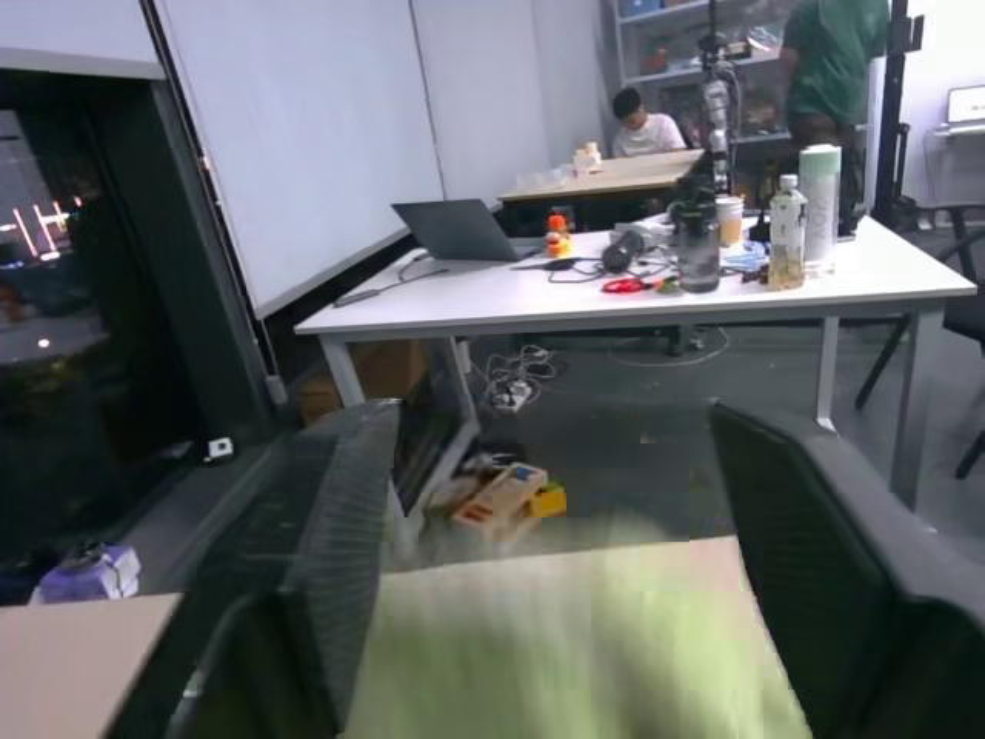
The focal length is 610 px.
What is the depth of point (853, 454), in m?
0.077
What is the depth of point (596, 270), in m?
1.375
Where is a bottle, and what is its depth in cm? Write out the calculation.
Location: (788, 216)
Edge pixels: (785, 289), (790, 176)
Apparent span = √((790 - 785)² + (289 - 176)²) = 113 px
Physical span ≈ 19.3 cm
Distance from the camera = focal length × physical span / apparent span = 610 × 19.3 / 113 = 104.2 cm
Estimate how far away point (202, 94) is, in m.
1.247
